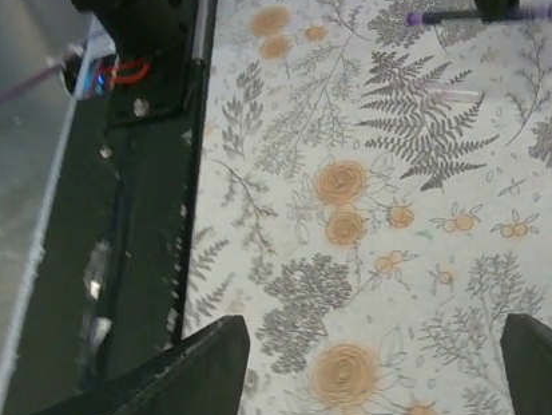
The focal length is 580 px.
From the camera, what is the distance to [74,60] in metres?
0.627

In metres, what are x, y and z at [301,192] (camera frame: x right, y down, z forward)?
(0.020, -0.011, 0.435)

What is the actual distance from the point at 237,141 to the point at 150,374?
0.390 metres

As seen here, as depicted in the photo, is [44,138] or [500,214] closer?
[500,214]

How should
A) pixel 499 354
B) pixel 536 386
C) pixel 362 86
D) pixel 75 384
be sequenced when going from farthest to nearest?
1. pixel 362 86
2. pixel 75 384
3. pixel 499 354
4. pixel 536 386

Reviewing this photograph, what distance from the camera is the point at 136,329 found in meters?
0.411

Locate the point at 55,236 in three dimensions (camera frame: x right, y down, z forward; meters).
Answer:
(-0.170, 0.024, 0.489)

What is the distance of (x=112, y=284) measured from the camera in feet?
1.449

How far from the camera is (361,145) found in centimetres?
44.1

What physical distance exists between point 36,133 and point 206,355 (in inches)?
19.96

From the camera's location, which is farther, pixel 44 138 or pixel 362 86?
pixel 44 138

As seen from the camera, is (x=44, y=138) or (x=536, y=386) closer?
(x=536, y=386)

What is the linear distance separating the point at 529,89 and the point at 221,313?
27.9 centimetres

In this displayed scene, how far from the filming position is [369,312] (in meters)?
0.359

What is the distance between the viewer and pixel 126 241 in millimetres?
463

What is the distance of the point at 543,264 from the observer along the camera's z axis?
1.102 ft

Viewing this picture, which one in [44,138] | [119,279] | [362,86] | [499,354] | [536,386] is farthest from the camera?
[44,138]

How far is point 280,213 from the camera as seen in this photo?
0.429 meters

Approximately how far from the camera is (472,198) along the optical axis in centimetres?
38.1

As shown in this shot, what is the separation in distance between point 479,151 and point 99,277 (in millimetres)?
291

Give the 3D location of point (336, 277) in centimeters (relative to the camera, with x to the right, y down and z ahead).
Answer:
(4.1, 4.7, 38.2)

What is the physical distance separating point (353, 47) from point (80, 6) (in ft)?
0.744

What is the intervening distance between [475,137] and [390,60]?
113 mm
